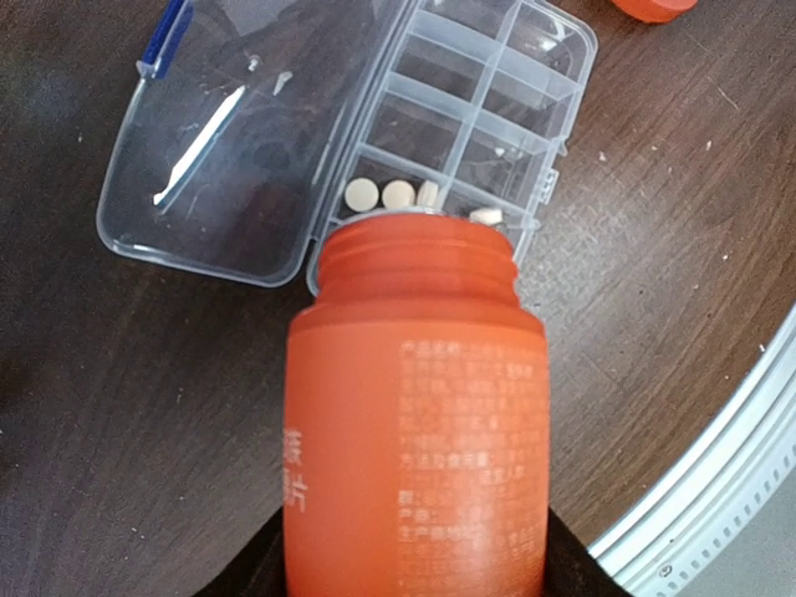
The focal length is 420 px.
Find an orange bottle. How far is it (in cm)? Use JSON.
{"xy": [418, 391], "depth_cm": 5.6}
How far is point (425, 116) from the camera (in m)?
0.13
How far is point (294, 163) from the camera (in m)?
0.14
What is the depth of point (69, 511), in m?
0.16
